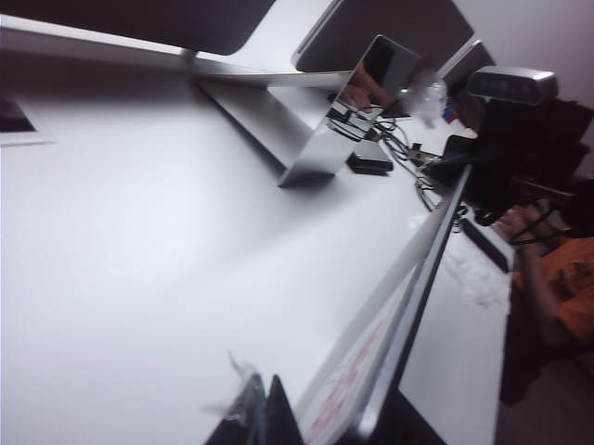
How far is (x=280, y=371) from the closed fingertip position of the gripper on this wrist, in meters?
0.301

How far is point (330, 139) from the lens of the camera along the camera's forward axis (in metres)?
0.593

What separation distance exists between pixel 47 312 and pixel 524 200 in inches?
16.16

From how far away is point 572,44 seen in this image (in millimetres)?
1618

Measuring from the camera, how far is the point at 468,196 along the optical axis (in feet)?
1.299

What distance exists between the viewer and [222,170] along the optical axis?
531mm

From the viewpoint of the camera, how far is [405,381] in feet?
1.593

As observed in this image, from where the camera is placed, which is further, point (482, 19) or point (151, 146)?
point (482, 19)

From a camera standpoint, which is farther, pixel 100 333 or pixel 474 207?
pixel 474 207

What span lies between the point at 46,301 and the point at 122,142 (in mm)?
210

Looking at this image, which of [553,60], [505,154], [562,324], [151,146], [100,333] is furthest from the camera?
[553,60]

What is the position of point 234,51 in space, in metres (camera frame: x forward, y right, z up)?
(0.719, -0.120, 0.293)

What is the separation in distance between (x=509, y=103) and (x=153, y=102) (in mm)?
409

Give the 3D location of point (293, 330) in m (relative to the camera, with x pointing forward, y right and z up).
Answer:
(0.426, -0.011, -0.108)

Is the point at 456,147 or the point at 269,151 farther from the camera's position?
the point at 269,151

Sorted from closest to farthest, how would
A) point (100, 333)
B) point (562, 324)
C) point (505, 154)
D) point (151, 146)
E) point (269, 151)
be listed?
point (100, 333) → point (505, 154) → point (151, 146) → point (269, 151) → point (562, 324)

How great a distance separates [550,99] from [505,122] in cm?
4.7

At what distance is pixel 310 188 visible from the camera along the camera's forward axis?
25.92 inches

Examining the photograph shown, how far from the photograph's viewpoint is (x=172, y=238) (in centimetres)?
39.9

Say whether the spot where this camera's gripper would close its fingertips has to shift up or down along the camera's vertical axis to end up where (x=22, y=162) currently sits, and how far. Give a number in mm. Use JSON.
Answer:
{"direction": "up", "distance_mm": 88}

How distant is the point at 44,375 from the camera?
0.840 feet

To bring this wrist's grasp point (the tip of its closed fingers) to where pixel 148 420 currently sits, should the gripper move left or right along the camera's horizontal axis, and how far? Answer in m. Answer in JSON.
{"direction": "left", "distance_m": 0.094}

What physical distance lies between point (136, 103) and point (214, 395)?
0.356 metres

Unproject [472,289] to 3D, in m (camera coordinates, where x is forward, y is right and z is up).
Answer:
(0.795, 0.316, -0.125)

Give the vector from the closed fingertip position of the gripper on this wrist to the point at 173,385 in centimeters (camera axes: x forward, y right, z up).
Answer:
(21.1, -8.6, -7.9)

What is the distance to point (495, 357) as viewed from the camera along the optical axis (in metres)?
0.681
